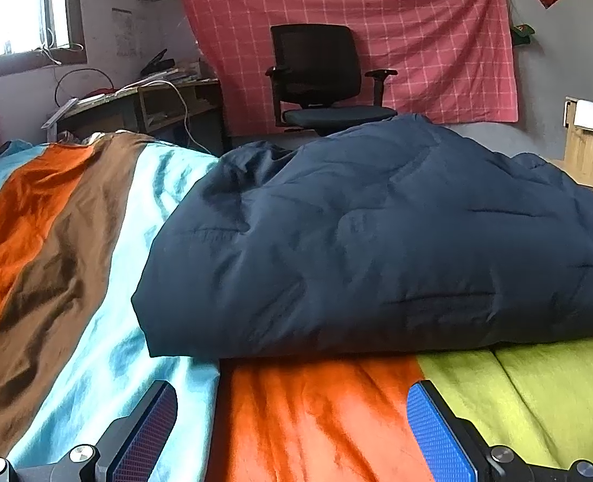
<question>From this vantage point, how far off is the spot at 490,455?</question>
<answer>approximately 5.8 centimetres</answer>
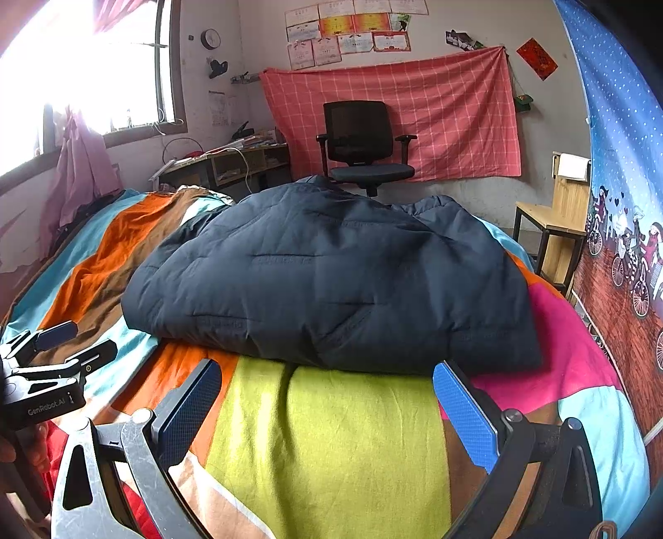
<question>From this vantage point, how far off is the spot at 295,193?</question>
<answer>approximately 28.6 centimetres</answer>
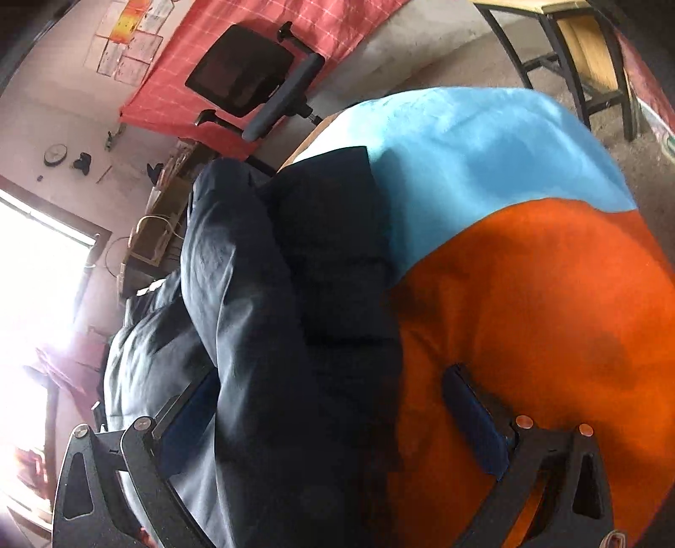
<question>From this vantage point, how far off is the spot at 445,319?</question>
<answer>approximately 9.5 centimetres</answer>
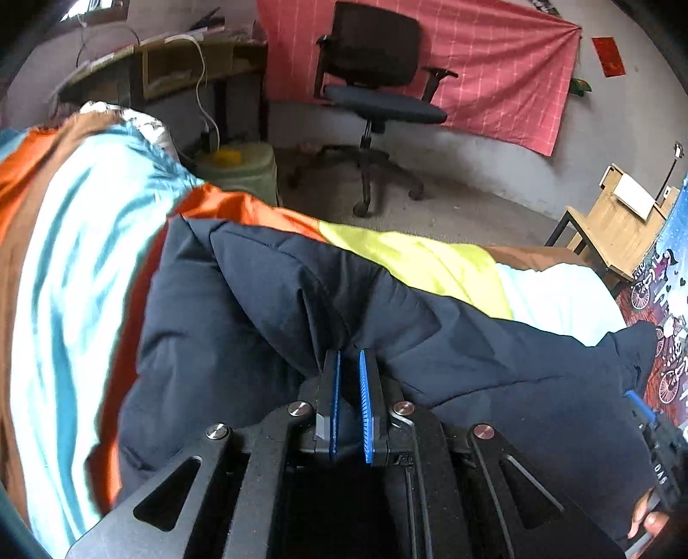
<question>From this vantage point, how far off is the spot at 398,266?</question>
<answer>approximately 24.0 centimetres</answer>
